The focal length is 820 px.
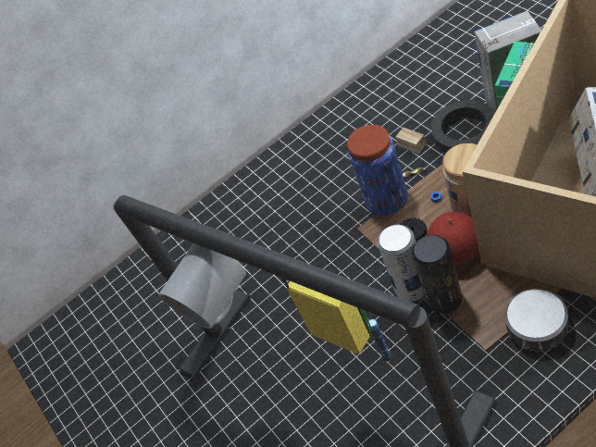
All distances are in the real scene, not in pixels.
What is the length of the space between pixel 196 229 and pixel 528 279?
0.524m

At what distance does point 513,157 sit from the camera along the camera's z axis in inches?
47.85

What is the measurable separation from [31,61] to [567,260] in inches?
32.98

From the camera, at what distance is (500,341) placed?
117.2cm

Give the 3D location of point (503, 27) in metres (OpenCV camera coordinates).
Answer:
(0.331, -0.316, 1.320)

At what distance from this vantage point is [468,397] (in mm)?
1134

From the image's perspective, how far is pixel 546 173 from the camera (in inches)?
51.91

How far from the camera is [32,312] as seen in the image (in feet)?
4.940

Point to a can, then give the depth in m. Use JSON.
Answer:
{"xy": [537, 319], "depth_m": 1.133}

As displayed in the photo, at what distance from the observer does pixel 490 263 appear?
1.239m

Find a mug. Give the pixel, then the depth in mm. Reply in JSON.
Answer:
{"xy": [203, 286], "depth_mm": 980}

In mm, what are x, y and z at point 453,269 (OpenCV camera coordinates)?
(218, 65, 1155)

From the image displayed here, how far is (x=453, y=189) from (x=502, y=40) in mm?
261

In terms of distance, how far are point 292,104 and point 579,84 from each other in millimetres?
539

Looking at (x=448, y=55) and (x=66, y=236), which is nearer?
(x=66, y=236)

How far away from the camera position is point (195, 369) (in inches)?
50.35

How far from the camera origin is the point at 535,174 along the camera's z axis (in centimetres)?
132.4
